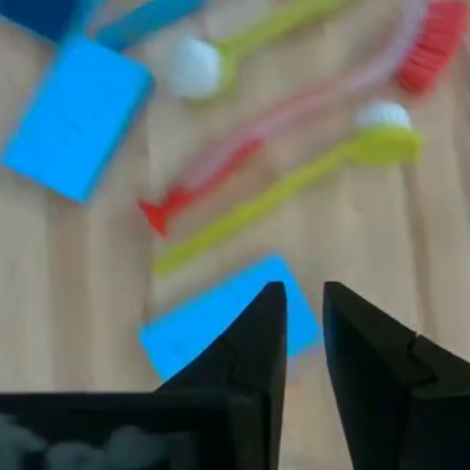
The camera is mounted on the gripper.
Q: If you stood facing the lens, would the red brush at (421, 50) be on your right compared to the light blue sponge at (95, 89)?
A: no
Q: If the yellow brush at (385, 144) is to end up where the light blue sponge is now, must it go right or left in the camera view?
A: left
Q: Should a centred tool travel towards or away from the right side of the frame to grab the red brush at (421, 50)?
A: towards
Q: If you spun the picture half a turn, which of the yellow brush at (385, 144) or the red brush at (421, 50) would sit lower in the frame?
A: the red brush
